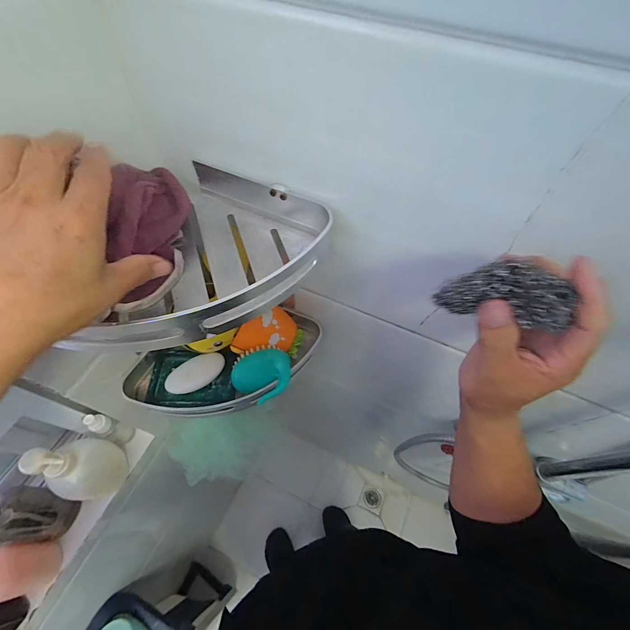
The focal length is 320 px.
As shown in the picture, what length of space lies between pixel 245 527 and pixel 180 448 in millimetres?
856

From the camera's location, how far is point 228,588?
1079mm

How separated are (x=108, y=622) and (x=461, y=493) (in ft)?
2.53

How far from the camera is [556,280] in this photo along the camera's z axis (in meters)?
0.19

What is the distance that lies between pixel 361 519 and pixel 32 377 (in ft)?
4.42

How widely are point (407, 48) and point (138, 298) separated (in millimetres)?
295

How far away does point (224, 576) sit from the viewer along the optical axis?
47.52 inches

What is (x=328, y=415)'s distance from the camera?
1370mm

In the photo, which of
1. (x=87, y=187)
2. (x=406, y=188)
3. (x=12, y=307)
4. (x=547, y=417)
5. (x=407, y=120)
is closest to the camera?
(x=12, y=307)

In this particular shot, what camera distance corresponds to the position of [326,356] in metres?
1.32

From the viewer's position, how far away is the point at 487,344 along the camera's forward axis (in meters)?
0.23

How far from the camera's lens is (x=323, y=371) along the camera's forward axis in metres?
1.35

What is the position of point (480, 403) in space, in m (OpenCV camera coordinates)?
(0.136, 0.073, 0.265)

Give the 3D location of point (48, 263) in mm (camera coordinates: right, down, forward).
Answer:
(-150, -29, 180)

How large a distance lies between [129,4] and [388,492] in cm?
157.2

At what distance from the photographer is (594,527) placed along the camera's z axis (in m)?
0.72

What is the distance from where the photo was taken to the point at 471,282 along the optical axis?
209 millimetres

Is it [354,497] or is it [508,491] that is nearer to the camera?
[508,491]

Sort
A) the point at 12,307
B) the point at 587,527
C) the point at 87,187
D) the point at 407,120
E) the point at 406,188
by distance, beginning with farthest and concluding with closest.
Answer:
the point at 587,527 > the point at 406,188 > the point at 407,120 > the point at 87,187 > the point at 12,307

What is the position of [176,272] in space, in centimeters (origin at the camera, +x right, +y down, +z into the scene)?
(-13.3, -4.1, 31.0)

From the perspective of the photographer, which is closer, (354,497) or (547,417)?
(547,417)

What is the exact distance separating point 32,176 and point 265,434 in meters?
1.34

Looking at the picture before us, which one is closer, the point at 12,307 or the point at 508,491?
the point at 12,307
